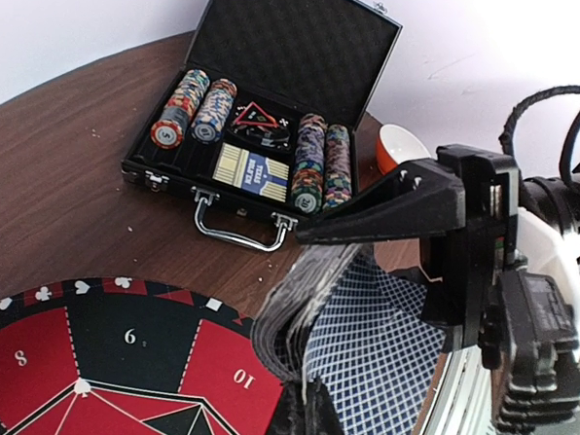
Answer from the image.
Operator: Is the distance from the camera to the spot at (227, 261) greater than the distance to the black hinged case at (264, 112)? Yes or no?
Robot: no
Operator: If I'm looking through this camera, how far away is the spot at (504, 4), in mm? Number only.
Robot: 416
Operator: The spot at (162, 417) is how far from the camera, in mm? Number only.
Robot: 234
